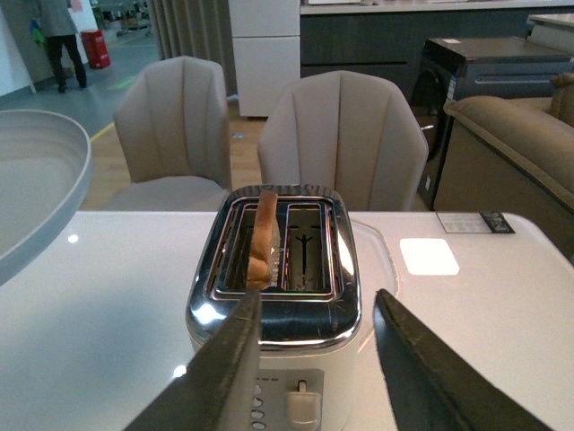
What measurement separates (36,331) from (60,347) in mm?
57

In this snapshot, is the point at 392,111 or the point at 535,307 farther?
the point at 392,111

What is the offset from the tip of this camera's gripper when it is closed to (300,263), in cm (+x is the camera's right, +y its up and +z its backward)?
(1.1, -3.7, -37.9)

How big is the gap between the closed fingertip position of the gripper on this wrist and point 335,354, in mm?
200

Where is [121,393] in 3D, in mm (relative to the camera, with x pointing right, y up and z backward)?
(-29, -31, -62)

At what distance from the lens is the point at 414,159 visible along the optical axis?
3.404 ft

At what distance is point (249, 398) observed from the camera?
0.275 ft

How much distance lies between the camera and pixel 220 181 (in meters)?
1.494

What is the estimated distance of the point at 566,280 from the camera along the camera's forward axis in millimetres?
595

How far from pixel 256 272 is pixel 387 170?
871 millimetres

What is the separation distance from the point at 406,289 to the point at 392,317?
1.737 feet

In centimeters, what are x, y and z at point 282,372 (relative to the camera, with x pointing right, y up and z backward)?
(-0.4, -12.1, -28.1)

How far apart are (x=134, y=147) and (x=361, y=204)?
3.098 feet

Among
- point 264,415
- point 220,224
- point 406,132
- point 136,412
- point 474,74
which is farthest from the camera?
point 474,74

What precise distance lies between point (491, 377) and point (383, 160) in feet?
3.584

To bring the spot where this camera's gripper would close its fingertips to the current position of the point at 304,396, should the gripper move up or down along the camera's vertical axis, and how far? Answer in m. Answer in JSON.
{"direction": "down", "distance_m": 0.119}

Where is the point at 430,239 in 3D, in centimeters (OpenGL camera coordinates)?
(27.7, -3.8, -68.9)

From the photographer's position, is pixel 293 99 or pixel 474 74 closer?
pixel 293 99

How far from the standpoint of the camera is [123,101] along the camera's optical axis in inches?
54.04

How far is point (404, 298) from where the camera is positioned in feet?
1.842

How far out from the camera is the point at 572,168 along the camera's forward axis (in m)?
1.014

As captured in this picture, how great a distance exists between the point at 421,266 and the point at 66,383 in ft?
1.837

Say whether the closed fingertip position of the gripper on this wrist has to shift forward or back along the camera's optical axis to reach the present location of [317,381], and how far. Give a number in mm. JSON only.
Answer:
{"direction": "forward", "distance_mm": 187}

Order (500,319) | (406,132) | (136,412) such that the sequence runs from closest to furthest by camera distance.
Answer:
(136,412)
(500,319)
(406,132)

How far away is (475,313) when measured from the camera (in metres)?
0.538

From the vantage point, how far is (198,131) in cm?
143.2

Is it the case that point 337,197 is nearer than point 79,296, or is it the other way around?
point 337,197
